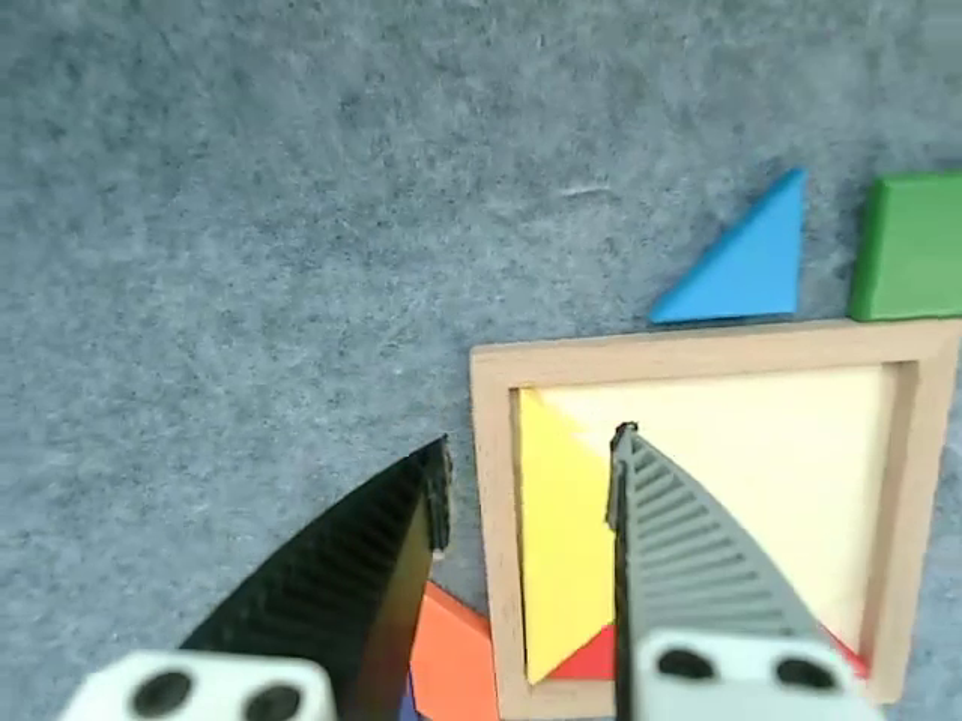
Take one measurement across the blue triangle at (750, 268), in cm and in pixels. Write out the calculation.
Physical span ≈ 2.5 cm
Opposite edges: (720, 238), (793, 311)
Apparent span = √((793 - 720)² + (311 - 238)²) = 103 px
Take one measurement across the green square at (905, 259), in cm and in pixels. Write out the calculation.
Physical span ≈ 3.4 cm
Opposite edges: (905, 174), (905, 317)
Apparent span = 317 - 174 = 143 px
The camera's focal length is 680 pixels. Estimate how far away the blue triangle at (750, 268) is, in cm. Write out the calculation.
Distance from the camera = focal length · physical span / apparent span = 680 · 2.5 / 103 = 16.5 cm
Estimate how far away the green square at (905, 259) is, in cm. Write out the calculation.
Distance from the camera = focal length · physical span / apparent span = 680 · 3.4 / 143 = 16.2 cm
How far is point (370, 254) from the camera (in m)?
0.17
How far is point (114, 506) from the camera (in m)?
0.20
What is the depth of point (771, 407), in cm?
18.0
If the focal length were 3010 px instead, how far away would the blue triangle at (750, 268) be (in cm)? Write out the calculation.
Distance from the camera = focal length · physical span / apparent span = 3010 · 2.5 / 103 = 73.1 cm
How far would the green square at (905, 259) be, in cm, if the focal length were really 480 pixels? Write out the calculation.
Distance from the camera = focal length · physical span / apparent span = 480 · 3.4 / 143 = 11.4 cm
